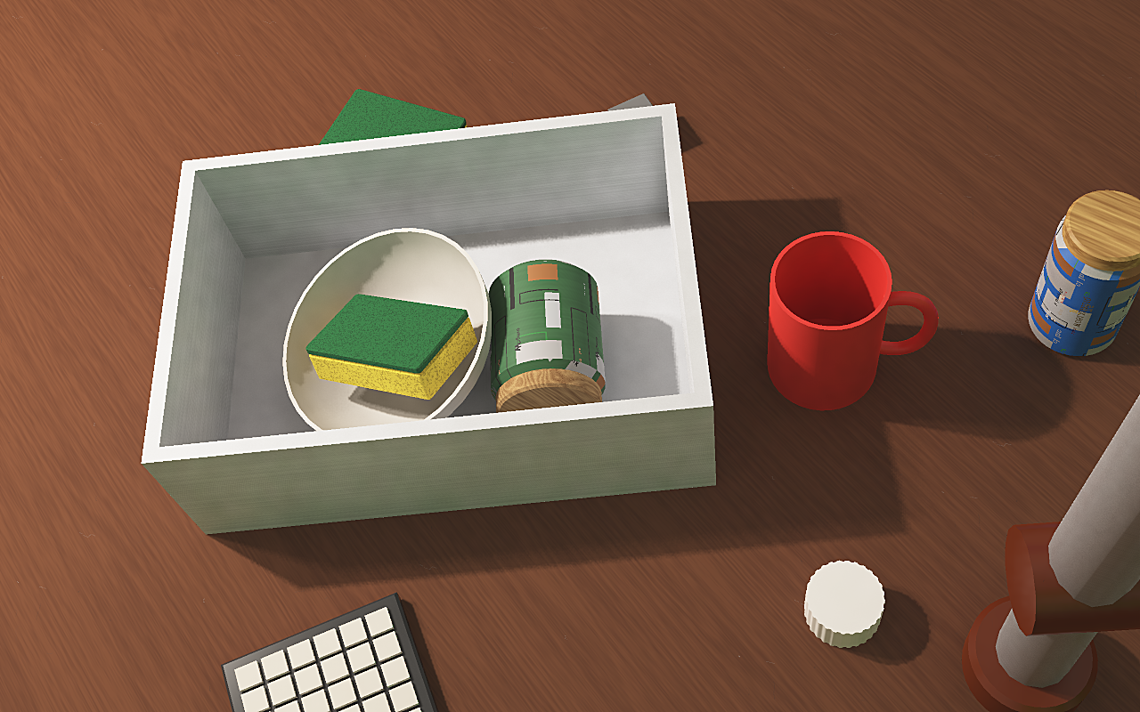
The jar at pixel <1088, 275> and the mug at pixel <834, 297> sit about 18.0 centimeters from each other.
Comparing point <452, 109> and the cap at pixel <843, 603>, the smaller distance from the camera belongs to the cap at pixel <843, 603>.
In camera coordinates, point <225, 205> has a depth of 101.1 centimeters.
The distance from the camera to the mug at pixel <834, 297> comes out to 95.1 centimeters.
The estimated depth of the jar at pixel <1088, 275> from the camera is 85.4 centimeters.
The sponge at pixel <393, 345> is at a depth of 92.2 centimeters.
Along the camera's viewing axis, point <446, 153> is 97.2 centimeters out.
